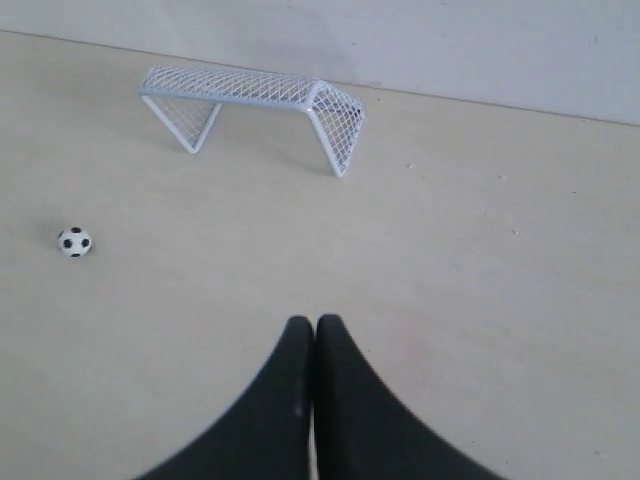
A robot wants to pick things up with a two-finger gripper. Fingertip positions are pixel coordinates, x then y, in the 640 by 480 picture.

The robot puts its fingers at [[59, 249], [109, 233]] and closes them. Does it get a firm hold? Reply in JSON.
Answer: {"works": true}

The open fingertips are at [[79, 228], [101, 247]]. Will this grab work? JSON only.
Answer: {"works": true}

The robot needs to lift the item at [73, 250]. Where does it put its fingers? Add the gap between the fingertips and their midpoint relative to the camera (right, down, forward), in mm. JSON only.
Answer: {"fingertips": [[79, 225], [86, 268]], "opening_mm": 65, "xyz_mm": [-279, 31, 587]}

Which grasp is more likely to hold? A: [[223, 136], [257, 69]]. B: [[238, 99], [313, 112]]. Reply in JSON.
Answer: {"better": "A", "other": "too_narrow"}

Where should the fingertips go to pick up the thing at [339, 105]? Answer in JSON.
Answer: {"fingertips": [[243, 142], [292, 71]]}

